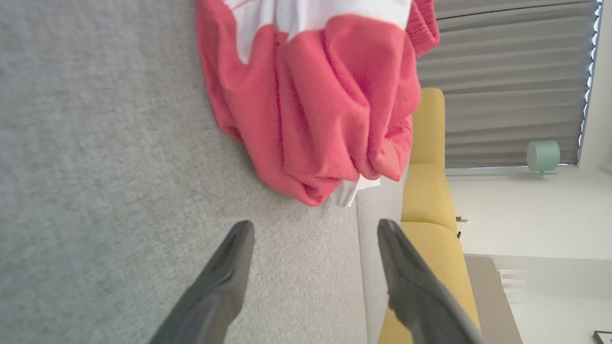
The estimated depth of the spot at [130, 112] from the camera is 124 mm.
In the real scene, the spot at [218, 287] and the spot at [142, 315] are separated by 68 mm, point to point.
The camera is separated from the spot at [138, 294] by 118 mm.
